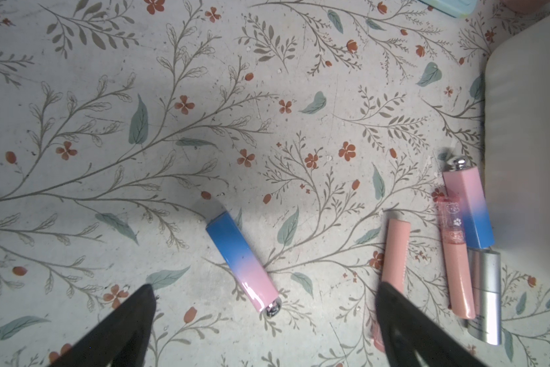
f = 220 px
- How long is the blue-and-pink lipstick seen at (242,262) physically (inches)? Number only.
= 3.2
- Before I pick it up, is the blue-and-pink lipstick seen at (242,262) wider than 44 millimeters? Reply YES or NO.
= NO
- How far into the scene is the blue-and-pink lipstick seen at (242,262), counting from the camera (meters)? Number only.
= 0.157
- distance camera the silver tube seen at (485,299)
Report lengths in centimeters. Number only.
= 20.4
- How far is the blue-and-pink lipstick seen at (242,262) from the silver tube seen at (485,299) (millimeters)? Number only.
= 231
